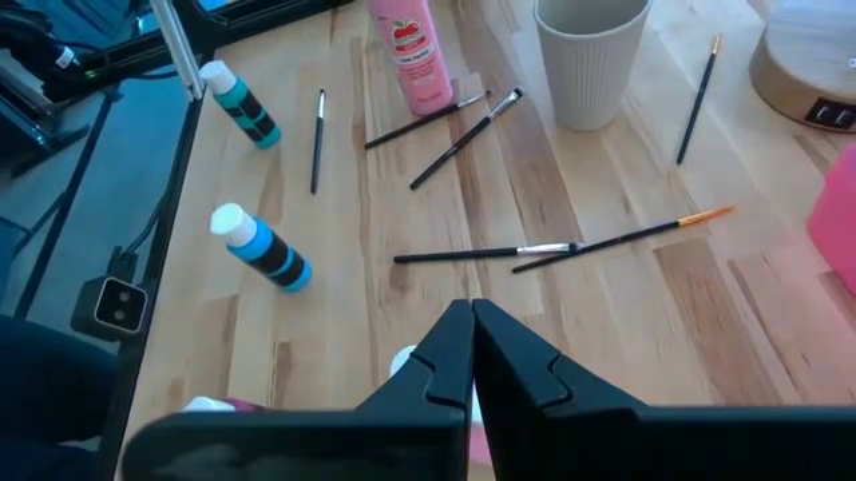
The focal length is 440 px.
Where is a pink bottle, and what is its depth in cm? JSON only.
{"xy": [411, 55], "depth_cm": 39.0}
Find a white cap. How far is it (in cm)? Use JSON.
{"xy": [233, 225], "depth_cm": 31.0}
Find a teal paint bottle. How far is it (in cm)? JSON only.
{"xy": [236, 99], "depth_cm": 43.9}
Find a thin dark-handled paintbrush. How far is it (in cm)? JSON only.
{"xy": [712, 214], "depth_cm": 32.7}
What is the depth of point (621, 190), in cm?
35.6
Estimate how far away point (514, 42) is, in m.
0.478
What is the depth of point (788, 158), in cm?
33.4
